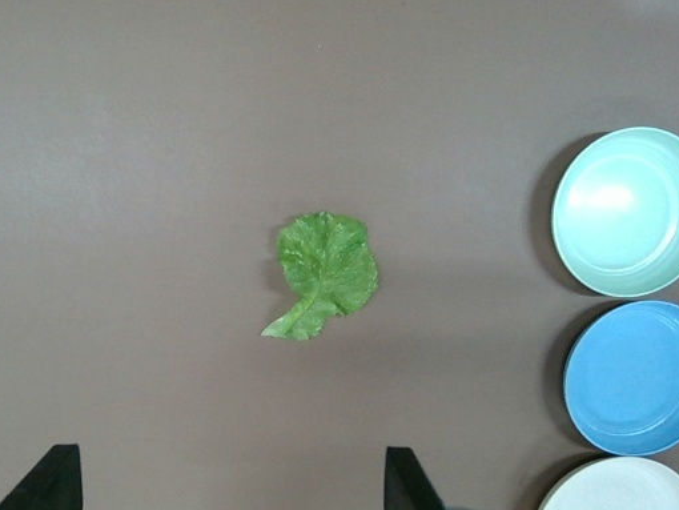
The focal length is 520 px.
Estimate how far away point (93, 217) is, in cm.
59.0
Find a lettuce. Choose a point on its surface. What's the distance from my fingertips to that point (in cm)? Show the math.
Where the fingertips would meet: pixel (232, 476), depth ≈ 16.4 cm
Lettuce: pixel (328, 261), depth ≈ 59.9 cm
Forward = object depth − fingertip depth = 59.9 − 16.4 = 43.5 cm
Right of the fingertips ≈ 8.3 cm
Down from the fingertips ≈ -8.5 cm
Straight-line distance = √(forward² + right² + down²) = √(43.5² + 8.3² + (-8.5)²) = 45.1 cm
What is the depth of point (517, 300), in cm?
63.2
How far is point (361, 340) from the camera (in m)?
0.628
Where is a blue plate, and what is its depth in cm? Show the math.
Position in the image: (626, 368)
Edges: (625, 304), (625, 454)
Apparent size = 454 − 304 = 150 px
True size ≈ 19.4 cm
Distance from the camera = focal length × true size ÷ apparent size = 520 × 19.4 ÷ 150 = 67.3 cm
